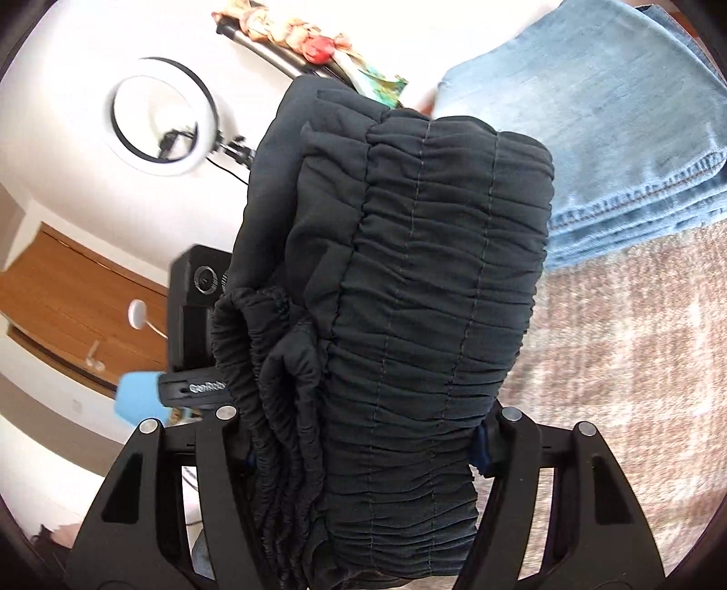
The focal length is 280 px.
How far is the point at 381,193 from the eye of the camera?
6.8 centimetres

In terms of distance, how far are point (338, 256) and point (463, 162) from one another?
41mm

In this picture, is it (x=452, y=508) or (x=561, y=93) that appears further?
(x=561, y=93)

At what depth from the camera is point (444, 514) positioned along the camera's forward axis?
64 mm

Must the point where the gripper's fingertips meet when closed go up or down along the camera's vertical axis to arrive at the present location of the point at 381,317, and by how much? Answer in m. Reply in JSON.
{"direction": "up", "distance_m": 0.029}

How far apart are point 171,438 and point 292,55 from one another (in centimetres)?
35.9

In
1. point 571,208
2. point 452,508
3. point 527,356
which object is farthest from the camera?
point 527,356

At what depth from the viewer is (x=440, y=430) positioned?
0.071 m

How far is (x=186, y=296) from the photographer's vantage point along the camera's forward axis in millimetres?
170

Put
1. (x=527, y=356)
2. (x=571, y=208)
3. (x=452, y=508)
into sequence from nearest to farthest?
(x=452, y=508), (x=571, y=208), (x=527, y=356)

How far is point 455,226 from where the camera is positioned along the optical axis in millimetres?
65

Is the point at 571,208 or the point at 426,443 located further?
the point at 571,208

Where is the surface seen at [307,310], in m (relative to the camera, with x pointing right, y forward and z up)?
(-0.015, 0.076, -0.006)

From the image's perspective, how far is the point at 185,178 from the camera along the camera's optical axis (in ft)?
1.805

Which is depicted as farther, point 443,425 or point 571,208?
point 571,208

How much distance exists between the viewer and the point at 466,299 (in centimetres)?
6.7

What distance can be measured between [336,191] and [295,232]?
0.051ft

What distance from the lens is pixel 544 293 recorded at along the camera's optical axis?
0.125m

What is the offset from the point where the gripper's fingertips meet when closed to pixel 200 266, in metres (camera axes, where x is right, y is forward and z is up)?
(-0.120, 0.049, 0.053)

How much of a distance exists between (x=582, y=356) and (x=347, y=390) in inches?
4.34

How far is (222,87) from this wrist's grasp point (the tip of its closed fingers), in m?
0.475

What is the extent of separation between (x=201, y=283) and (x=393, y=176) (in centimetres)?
17.1

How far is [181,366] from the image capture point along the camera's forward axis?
6.50 inches

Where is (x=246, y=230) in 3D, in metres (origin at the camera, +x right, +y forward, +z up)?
(-0.034, 0.076, 0.017)

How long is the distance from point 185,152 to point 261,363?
0.584 m

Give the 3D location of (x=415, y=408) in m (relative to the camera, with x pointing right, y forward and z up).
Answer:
(0.014, 0.070, -0.033)

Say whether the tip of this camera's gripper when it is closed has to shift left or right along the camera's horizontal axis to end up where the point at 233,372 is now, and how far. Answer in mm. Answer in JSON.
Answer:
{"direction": "left", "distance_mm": 39}
